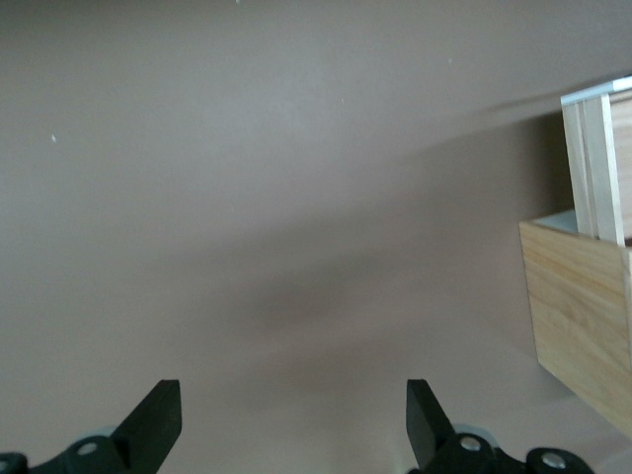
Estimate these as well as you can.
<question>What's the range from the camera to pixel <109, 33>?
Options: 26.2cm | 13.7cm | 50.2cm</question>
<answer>50.2cm</answer>
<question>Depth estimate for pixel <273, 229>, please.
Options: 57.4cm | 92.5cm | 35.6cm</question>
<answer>57.4cm</answer>
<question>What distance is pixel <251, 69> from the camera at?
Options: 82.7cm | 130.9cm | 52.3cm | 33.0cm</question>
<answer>52.3cm</answer>
